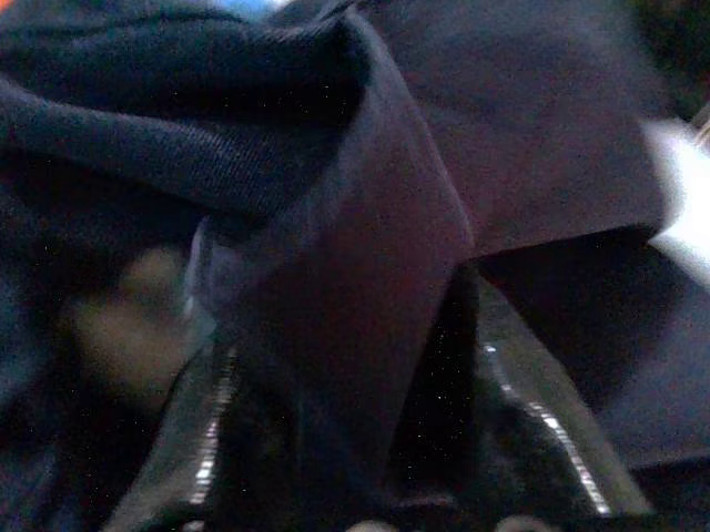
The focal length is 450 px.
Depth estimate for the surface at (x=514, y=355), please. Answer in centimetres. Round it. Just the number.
6
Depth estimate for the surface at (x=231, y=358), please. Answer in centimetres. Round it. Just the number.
6
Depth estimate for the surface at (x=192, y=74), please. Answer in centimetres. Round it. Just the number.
7
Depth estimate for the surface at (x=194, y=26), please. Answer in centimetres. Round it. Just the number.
7
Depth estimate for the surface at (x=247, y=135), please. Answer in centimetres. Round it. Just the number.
7
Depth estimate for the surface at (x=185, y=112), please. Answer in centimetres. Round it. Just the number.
7
